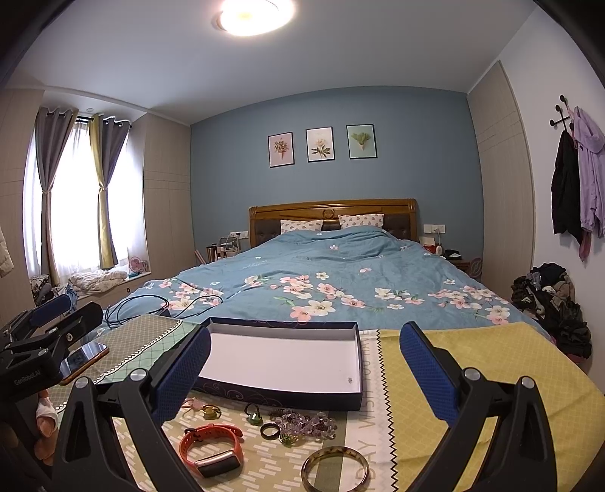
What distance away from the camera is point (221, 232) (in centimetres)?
282.3

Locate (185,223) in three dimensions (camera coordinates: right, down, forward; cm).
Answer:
(-156.8, -50.8, 276.6)

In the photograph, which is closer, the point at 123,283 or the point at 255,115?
the point at 123,283

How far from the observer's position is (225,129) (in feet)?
8.347

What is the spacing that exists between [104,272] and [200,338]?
253.5cm

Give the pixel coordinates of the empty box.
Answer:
(286,363)

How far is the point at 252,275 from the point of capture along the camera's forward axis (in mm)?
1125

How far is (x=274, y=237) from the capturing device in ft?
7.641

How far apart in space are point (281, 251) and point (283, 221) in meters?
0.654

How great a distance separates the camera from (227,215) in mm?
2754

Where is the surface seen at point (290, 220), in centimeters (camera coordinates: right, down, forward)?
(-13.6, -43.5, 242.1)

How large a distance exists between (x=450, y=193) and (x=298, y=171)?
169.8cm

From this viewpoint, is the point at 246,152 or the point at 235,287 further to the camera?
the point at 246,152

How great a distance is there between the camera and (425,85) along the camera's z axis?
1.798 m

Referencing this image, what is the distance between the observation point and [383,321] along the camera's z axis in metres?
0.611

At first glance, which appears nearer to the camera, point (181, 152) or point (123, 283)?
point (123, 283)

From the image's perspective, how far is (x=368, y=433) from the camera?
193 millimetres

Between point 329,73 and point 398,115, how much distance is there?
87.5cm

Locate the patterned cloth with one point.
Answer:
[473, 363]
